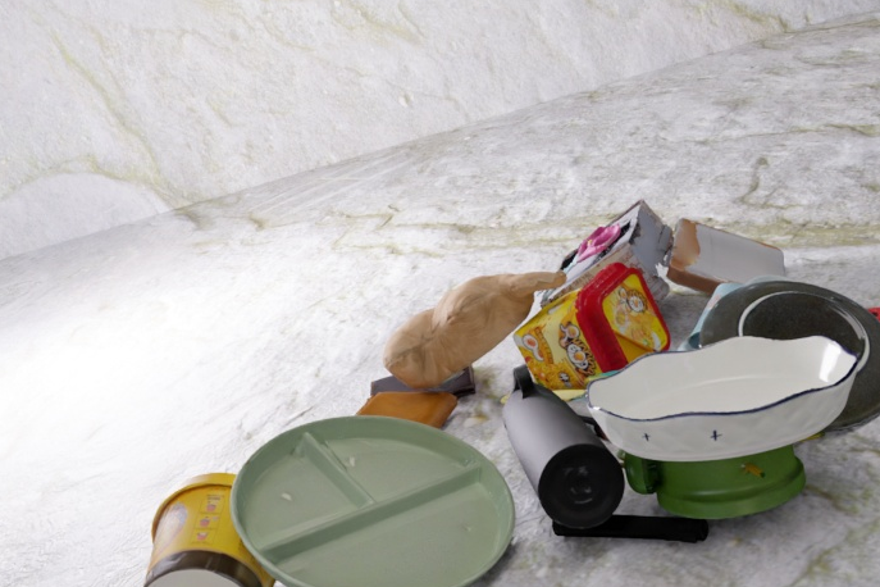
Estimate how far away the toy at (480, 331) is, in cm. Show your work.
Edges: (401, 381), (557, 271)
Actual size across the view ≈ 20.3 cm
Apparent size = √((557 − 401)² + (381 − 271)²) = 191 px
Focal length ≈ 1180 px
Depth = focal length × actual size ÷ apparent size = 1180 × 20.3 ÷ 191 = 125.4 cm
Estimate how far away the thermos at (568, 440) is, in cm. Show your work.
Edges: (513, 374), (613, 515)
Actual size across the view ≈ 14.7 cm
Apparent size = √((613 − 513)² + (515 − 374)²) = 173 px
Depth = focal length × actual size ÷ apparent size = 1180 × 14.7 ÷ 173 = 100.3 cm
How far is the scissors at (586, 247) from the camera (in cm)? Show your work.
Edges: (537, 299), (624, 224)
Actual size across the view ≈ 12.6 cm
Apparent size = √((624 − 537)² + (299 − 224)²) = 115 px
Depth = focal length × actual size ÷ apparent size = 1180 × 12.6 ÷ 115 = 129.3 cm
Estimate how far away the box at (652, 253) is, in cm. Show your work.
Edges: (560, 265), (783, 253)
Actual size across the view ≈ 25.0 cm
Apparent size = √((783 − 560)² + (265 − 253)²) = 223 px
Depth = focal length × actual size ÷ apparent size = 1180 × 25.0 ÷ 223 = 132.3 cm
